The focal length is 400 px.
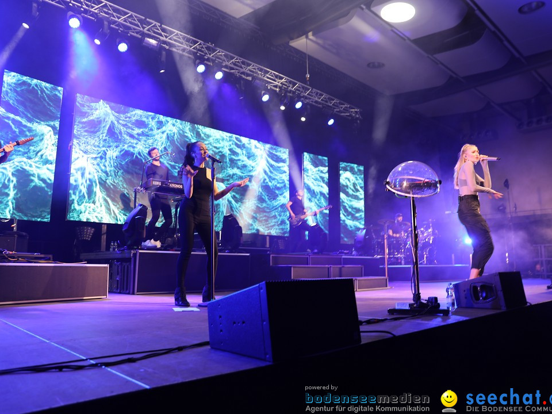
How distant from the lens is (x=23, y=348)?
1717mm

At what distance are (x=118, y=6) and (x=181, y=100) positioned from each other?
2.37 meters

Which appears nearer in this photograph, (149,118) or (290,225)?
(149,118)

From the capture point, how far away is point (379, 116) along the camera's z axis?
479 inches

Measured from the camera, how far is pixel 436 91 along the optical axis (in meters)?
11.1

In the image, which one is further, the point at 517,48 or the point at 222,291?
the point at 517,48

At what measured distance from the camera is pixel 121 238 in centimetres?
751

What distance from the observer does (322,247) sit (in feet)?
32.1

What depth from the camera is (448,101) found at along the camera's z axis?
12.1 m

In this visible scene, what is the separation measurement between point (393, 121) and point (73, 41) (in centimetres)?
919

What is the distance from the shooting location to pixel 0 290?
4110 millimetres

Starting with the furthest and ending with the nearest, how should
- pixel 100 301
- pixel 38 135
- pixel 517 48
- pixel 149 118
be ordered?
pixel 517 48 → pixel 149 118 → pixel 38 135 → pixel 100 301

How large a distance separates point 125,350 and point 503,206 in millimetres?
13893

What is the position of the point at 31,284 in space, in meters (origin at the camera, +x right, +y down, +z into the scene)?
(-2.67, 0.85, 4.34)

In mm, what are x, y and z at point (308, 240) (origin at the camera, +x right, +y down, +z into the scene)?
(779, 809, 9731)

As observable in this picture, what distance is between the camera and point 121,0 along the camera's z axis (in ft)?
22.4

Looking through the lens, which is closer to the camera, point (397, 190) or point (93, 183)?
point (397, 190)

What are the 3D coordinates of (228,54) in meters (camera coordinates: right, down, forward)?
(-0.93, -3.00, 7.89)

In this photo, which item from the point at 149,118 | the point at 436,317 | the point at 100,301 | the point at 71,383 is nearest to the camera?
the point at 71,383

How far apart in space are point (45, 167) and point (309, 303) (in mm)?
6308

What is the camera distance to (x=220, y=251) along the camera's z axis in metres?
7.22

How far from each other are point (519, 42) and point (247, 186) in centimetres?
668

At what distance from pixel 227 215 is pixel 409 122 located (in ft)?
26.6
